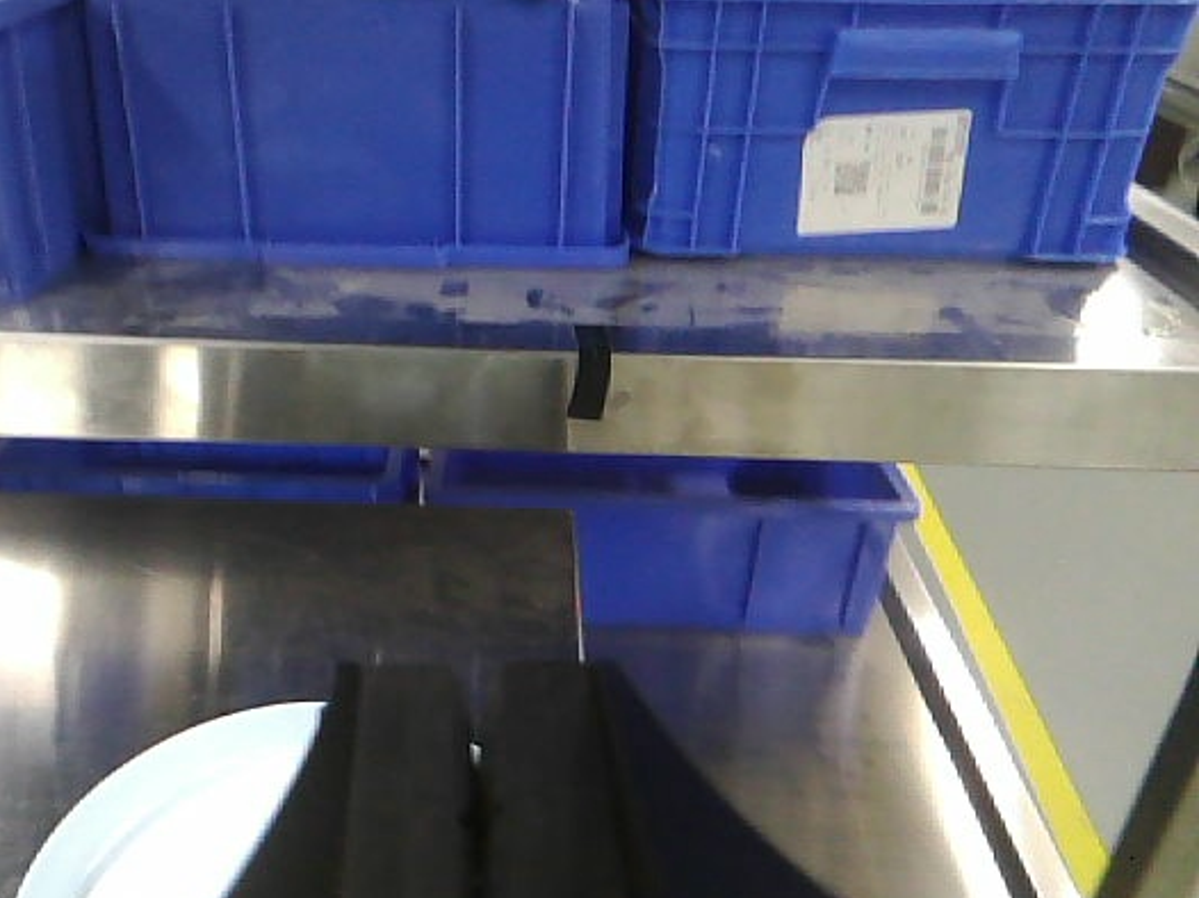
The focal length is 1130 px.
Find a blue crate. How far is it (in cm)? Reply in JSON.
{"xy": [402, 124], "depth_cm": 68.8}
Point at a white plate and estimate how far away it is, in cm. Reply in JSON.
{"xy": [121, 887], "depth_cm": 39.6}
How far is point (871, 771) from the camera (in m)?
1.046
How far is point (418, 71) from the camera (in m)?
0.675
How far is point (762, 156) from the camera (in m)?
0.677
